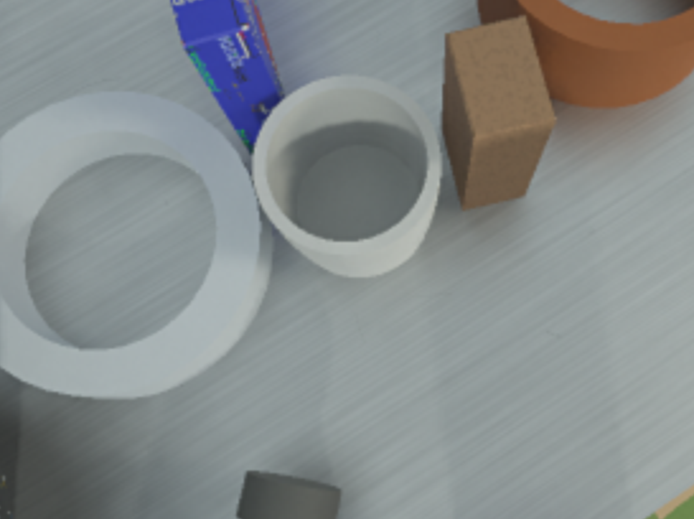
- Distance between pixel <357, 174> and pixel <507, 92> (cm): 9
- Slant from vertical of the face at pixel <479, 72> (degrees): 90
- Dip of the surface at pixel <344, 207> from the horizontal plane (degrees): 0
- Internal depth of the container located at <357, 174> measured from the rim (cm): 5
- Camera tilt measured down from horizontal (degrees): 77
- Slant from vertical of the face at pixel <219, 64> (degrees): 0
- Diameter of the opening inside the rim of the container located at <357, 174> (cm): 5
